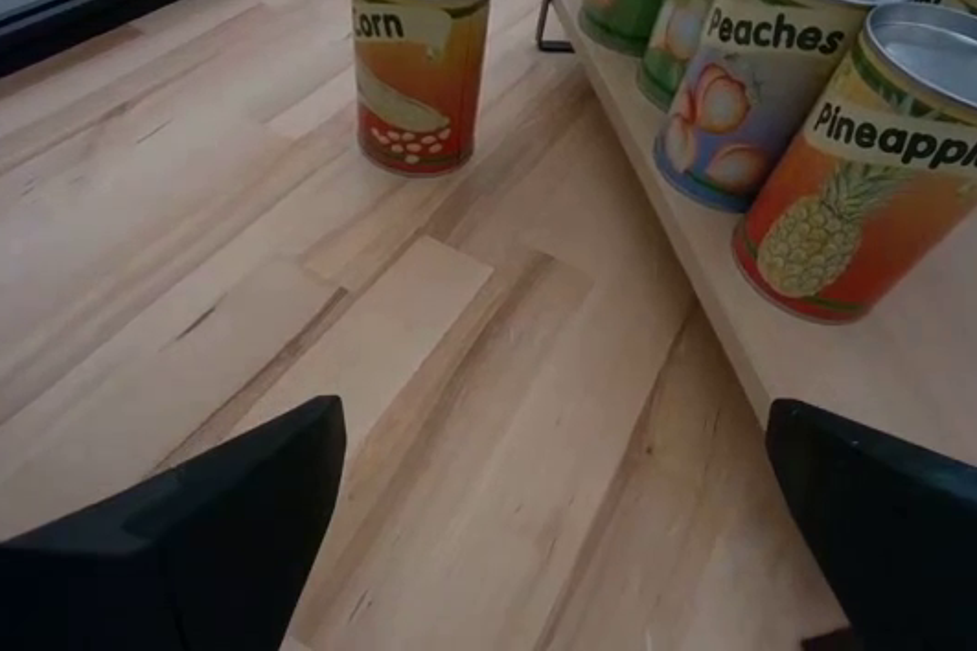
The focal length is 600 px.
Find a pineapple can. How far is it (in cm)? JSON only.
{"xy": [948, 96], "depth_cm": 17.2}
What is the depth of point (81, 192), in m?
0.287
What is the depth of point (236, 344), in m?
0.253
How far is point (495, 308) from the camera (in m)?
0.287
